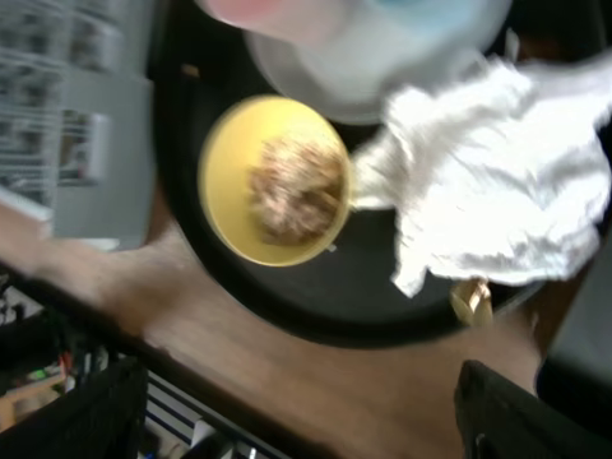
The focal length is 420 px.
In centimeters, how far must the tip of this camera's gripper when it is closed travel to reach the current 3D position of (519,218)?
18.9

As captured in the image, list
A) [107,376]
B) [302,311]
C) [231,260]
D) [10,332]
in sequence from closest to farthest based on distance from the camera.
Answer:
1. [107,376]
2. [302,311]
3. [231,260]
4. [10,332]

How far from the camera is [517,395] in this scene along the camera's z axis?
75 millimetres

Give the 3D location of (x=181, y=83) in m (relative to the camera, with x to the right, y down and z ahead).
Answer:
(-0.116, -0.136, 0.382)

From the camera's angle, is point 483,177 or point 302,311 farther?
point 302,311

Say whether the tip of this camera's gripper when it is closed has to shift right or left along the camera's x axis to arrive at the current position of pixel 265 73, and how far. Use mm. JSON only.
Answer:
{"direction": "left", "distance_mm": 29}

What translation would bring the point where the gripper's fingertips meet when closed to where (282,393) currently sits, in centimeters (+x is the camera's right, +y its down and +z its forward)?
(-2.0, 11.4, 28.0)

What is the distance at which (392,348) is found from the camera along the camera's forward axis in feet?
1.01

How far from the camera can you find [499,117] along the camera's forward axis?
230 millimetres

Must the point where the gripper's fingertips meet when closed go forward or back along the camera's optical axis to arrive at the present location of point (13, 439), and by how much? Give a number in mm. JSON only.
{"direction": "back", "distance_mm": 37}

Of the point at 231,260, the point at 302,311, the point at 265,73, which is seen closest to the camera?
the point at 265,73

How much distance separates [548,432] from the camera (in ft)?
0.21

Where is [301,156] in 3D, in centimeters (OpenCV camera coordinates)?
(-0.3, -5.6, 31.7)

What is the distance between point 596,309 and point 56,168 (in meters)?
0.40

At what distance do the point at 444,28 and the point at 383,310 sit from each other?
205mm

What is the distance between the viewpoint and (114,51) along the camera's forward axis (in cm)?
33.9

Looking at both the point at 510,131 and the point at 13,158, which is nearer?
the point at 510,131

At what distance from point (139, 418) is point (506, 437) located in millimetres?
76

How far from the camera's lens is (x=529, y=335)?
0.28 meters

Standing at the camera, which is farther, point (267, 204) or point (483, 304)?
point (267, 204)

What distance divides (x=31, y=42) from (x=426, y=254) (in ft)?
1.58

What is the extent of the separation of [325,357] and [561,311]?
7.05 inches

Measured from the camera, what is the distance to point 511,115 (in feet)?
0.75

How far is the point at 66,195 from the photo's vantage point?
34.1cm

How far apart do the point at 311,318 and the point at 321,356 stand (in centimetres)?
3.6

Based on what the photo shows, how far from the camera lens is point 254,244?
33.2cm

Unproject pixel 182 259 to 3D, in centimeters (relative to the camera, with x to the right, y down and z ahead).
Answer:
(-12.3, 3.0, 41.1)
